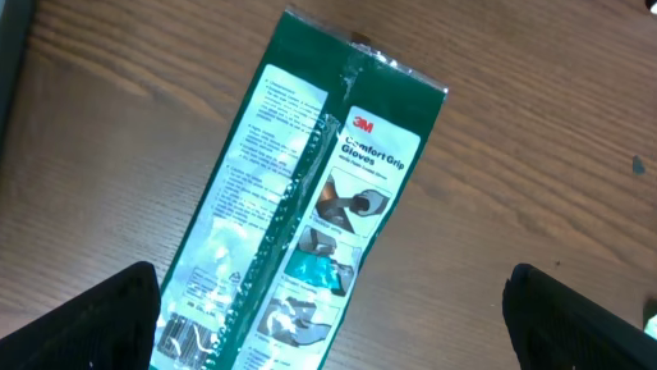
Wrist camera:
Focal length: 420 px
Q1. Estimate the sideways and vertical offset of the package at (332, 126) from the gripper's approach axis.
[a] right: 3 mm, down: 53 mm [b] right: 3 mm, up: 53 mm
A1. a

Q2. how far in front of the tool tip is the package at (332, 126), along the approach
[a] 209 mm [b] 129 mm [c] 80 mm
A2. a

